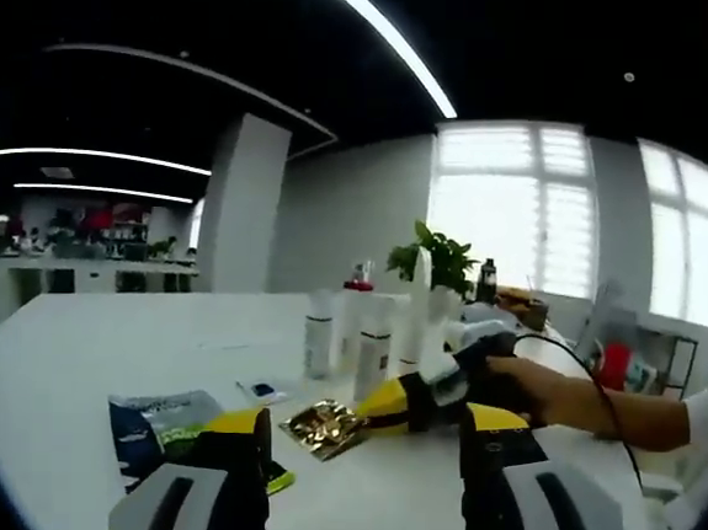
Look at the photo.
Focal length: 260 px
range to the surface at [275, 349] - 41.6cm
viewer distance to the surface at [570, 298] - 162.0cm
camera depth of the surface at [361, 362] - 27.9cm
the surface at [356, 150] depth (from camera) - 310.1cm
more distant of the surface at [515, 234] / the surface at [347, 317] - the surface at [515, 234]
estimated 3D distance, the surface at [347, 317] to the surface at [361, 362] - 11.6cm
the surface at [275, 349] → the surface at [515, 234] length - 223.7cm
